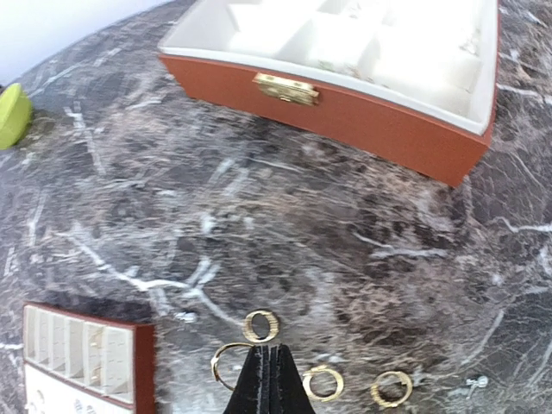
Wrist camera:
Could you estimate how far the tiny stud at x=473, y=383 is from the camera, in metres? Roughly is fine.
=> 0.13 metres.
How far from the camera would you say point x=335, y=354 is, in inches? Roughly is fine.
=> 6 inches.
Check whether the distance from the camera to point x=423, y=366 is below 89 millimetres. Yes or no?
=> No.
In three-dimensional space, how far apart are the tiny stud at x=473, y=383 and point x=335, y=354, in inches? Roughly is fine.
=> 4 inches.
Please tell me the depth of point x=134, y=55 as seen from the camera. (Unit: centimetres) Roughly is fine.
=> 31 centimetres.
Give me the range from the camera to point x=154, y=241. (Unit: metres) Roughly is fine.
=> 0.21 metres.
